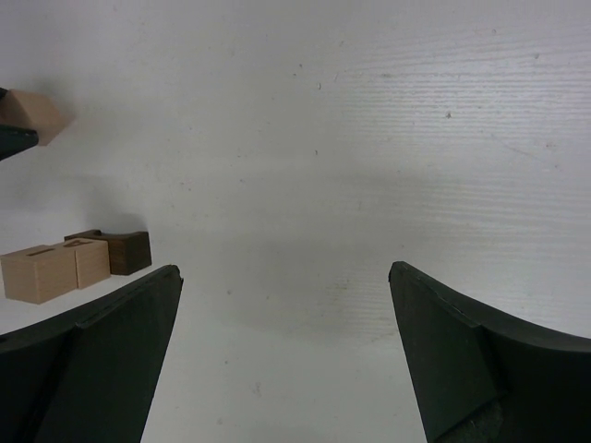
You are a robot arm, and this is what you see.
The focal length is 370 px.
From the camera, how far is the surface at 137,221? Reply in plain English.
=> Looking through the camera, the surface at 137,221 is about 30.4 centimeters away.
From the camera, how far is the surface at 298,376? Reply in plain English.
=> Looking through the camera, the surface at 298,376 is about 28.9 centimeters away.
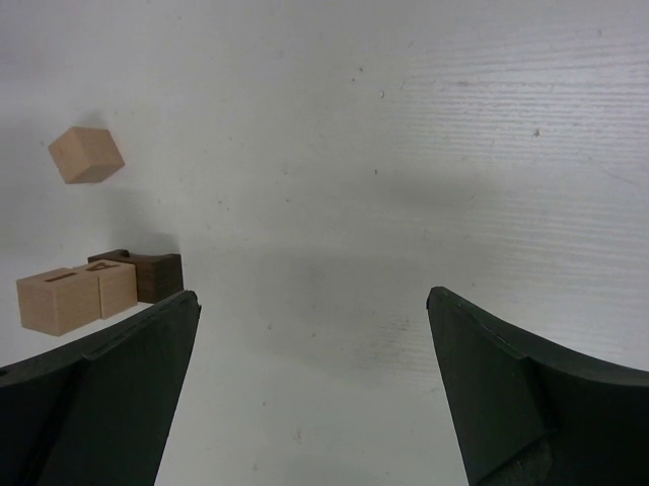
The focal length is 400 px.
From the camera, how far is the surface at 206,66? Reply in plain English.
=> Looking through the camera, the surface at 206,66 is about 25.7 centimeters away.
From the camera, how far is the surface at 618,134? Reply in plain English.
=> Looking through the camera, the surface at 618,134 is about 19.4 centimeters away.
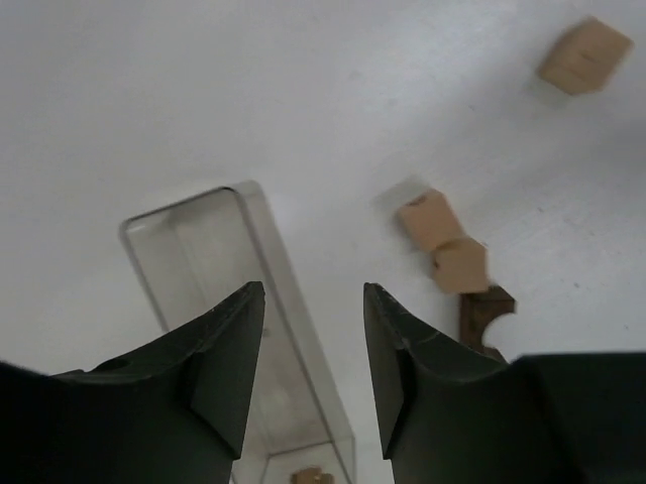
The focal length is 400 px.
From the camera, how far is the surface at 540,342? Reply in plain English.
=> Looking through the camera, the surface at 540,342 is about 29.5 centimeters away.
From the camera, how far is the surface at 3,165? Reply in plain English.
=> Looking through the camera, the surface at 3,165 is about 29.2 centimeters away.
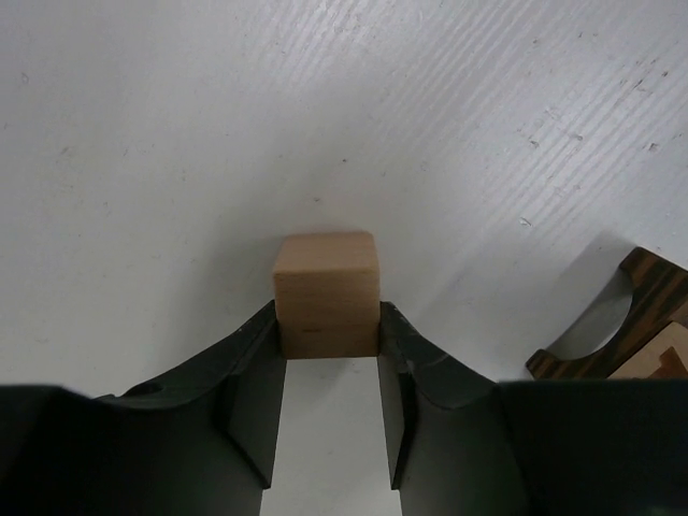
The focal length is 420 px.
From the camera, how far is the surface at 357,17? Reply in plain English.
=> Looking through the camera, the surface at 357,17 is about 11.6 centimeters away.
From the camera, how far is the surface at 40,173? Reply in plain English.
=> Looking through the camera, the surface at 40,173 is about 13.0 centimeters away.
